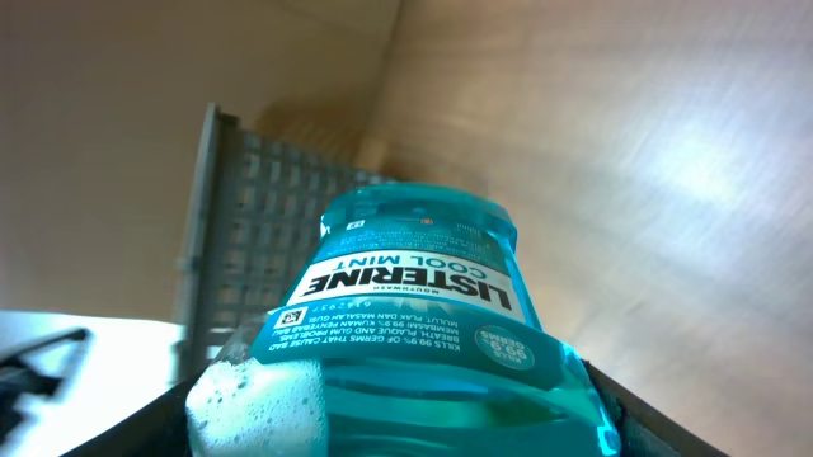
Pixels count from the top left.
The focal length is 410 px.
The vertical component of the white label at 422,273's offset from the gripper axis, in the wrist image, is 0.027 metres up.
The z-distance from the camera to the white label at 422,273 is 0.085 metres.
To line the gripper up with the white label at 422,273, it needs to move 0.004 metres right.
